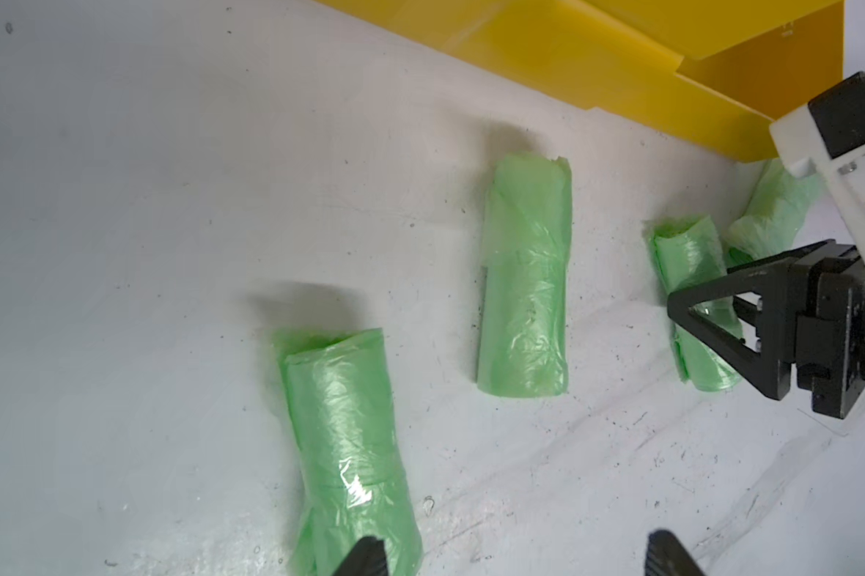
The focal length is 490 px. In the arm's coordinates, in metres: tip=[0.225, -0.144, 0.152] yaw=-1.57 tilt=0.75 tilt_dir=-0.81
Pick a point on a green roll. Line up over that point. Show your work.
Green roll: pixel (522, 367)
Spot straight below the gripper: (344, 425)
Offset right in the picture ≈ 0.078 m
Offset up in the picture ≈ 0.013 m
Picture right, in the arm's axes = (cos(yaw), sin(yaw)) = (cos(-1.57), sin(-1.57)) = (0.001, -1.000)
Picture up, in the arm's axes = (-sin(yaw), cos(yaw)) = (1.000, 0.001)
Move = offset right · picture right + offset up · picture up = 0.078 · (0.001, -1.000) + 0.013 · (1.000, 0.001) = (0.013, -0.078) m
New position = tip + move = (0.225, -0.144) + (0.013, -0.078) = (0.238, -0.222) m
Length of the move = √(0.013² + (-0.078)²) = 0.079 m
Lined up before moving (within 0.02 m)? 0.079 ≥ 0.02, so no
